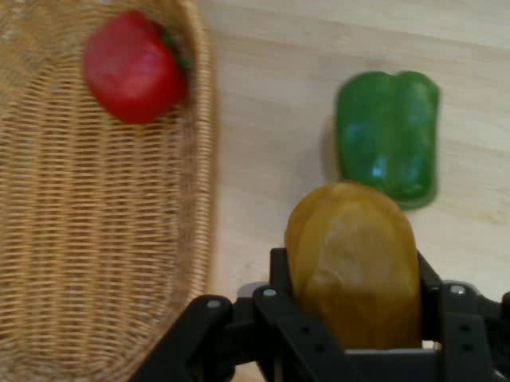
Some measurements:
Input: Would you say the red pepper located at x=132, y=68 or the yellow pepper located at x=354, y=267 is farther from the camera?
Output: The red pepper.
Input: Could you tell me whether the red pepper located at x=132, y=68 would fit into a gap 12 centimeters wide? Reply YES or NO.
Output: YES.
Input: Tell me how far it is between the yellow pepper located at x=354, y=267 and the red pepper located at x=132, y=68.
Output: About 228 millimeters.
